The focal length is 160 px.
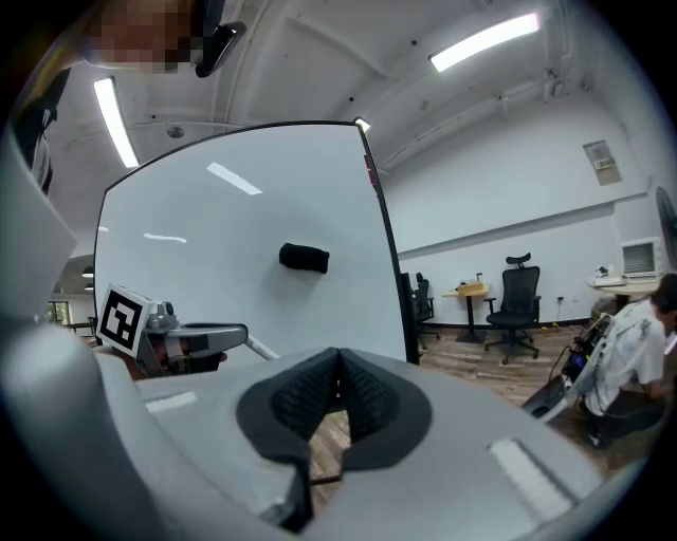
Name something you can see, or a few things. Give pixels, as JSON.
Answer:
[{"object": "marker", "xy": [262, 346]}]

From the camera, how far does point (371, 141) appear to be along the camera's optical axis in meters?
2.132

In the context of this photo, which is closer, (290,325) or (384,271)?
(290,325)

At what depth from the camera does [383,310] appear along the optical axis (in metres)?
0.439

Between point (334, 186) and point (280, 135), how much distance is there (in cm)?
27.8

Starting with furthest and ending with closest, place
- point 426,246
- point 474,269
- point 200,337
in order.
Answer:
point 426,246
point 474,269
point 200,337

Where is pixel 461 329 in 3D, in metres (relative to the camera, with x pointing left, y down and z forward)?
(-2.022, 0.990, 2.171)

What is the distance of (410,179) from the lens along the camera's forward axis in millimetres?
2593

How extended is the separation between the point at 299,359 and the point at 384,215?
0.472 meters

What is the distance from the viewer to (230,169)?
0.390 metres

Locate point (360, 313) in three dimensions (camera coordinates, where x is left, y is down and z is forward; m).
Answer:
(-0.057, 0.120, 0.425)

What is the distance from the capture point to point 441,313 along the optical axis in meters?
2.453

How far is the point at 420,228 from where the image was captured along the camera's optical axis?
260.0 centimetres

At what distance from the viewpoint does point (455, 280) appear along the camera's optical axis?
7.373ft

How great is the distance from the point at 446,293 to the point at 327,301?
2623mm

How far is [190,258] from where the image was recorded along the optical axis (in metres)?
0.346

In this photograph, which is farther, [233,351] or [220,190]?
[220,190]

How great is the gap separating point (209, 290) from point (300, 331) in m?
0.266
